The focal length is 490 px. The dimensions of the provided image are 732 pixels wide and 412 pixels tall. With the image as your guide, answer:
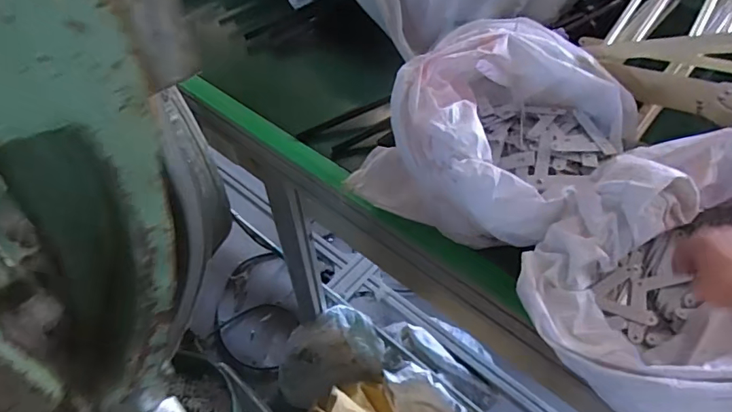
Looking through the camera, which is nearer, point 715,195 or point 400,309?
point 715,195

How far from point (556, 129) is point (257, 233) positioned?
3.670ft

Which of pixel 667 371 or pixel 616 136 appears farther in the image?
pixel 616 136

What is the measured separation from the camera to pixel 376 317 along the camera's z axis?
4.873 feet

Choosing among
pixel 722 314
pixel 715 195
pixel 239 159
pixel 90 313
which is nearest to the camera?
pixel 90 313

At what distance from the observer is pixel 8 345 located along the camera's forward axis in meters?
0.160

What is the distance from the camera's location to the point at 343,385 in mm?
1399

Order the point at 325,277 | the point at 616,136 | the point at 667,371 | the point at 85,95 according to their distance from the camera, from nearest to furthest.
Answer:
the point at 85,95
the point at 667,371
the point at 616,136
the point at 325,277

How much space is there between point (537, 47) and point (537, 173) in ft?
0.570

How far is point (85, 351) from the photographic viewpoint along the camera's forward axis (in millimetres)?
219

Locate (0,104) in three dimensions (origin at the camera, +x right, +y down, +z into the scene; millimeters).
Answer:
(-91, -25, 121)

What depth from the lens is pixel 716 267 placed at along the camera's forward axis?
1.549 ft

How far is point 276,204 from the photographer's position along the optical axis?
103.7 cm

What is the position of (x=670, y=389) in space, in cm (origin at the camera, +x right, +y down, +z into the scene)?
(29.5, 17.8, 48.6)

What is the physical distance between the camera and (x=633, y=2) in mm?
825

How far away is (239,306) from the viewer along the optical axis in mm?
1634

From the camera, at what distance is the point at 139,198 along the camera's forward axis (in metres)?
0.165

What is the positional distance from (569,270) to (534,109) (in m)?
0.327

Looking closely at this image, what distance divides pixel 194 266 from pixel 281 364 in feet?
4.265

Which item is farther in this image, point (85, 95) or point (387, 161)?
point (387, 161)

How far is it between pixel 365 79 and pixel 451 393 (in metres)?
0.826

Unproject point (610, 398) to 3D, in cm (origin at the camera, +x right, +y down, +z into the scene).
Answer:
(25.1, 19.8, 51.4)

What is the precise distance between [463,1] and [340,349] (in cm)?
96.9
